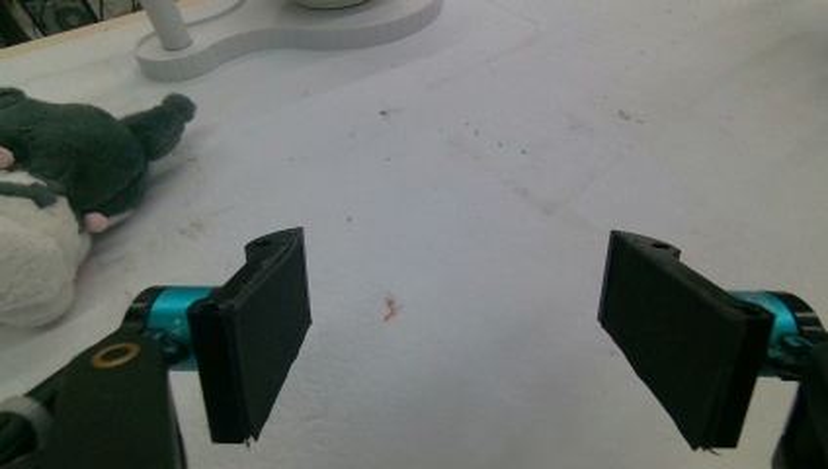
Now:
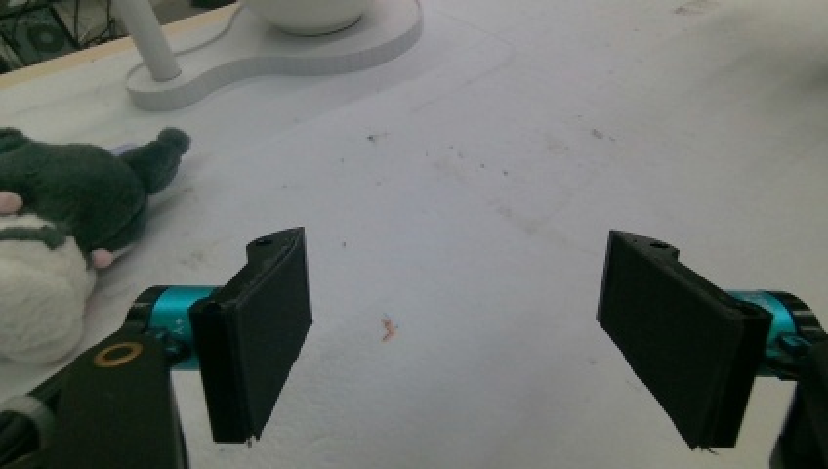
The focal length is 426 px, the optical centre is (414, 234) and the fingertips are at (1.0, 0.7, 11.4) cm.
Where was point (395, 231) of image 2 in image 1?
[404, 208]
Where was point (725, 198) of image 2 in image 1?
[763, 184]
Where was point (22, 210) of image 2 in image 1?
[13, 166]
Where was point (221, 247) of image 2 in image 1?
[222, 217]
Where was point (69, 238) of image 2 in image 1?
[61, 198]
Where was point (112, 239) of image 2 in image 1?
[108, 203]
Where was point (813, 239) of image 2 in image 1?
out of view
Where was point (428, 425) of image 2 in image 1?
[429, 410]
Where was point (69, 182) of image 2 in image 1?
[64, 141]
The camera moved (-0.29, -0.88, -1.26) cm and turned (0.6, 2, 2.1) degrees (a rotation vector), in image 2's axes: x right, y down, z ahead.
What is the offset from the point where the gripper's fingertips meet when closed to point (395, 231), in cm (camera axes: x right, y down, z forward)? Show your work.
Same point in image 1: (404, 208)
Lens distortion: small
Without the rotation = (404, 208) rotated by (-0.6, -2, -2.1) degrees = (388, 213)
Shift in y = 213 − 231 = -18 px
Pixels from centre = 213 − 234 = -21 px
Depth = (focal length × move down − pixels from centre × move ahead) / shift = (426 × (-0.88) − (-21) × (-1.26)) / (-18) = (-374.88 − 26.46) / (-18) = -401.34 / (-18) = 22.3 cm
Right of the camera = (x − centre x) × depth / focal length = (395 − 414) × 22.3 / 426 = -1.0 cm
Down from the camera = (y − centre y) × depth / focal length = (231 − 234) × 22.3 / 426 = -0.2 cm
Offset = (right, down, depth) − fingertips = (-1.0, -0.2, 22.3) − (1.0, 0.7, 11.4) = (-2.0, -0.9, 10.9) cm
Between the fingers? no
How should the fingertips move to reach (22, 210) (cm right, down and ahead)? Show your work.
Same point in image 1: (13, 166)
Lens distortion: small
Without the rotation = (13, 166) rotated by (-0.6, -2, -2.1) degrees = (-18, 184)
Shift in x = -18 − 22 = -40 px
Pixels from centre = -18 − 414 = -432 px
Depth = (focal length × move right − pixels from centre × move ahead) / shift = (426 × (-0.29) − (-432) × (-1.26)) / (-40) = (-123.54 − 544.32) / (-40) = -667.86 / (-40) = 16.7 cm
Right of the camera ≈ -15.6 cm
Down from the camera ≈ -1.0 cm
Offset = (right, down, depth) − fingertips = (-15.6, -1.0, 16.7) − (1.0, 0.7, 11.4) = (-16.6, -1.7, 5.3) cm
Between the fingers? no
